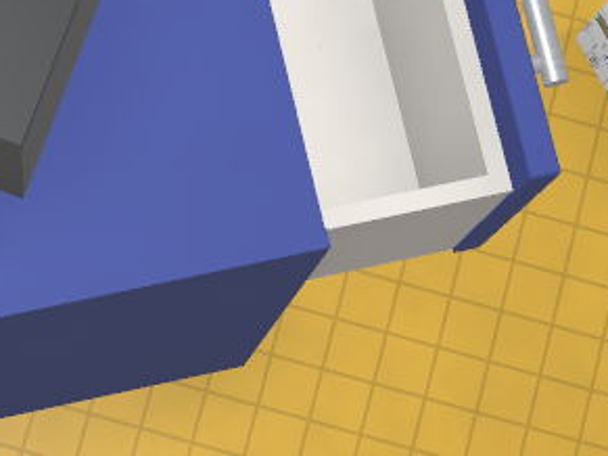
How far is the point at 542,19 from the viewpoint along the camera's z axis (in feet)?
2.957

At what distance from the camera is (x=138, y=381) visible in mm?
1074

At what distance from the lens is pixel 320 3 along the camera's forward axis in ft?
3.200

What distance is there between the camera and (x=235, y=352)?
104.5 cm
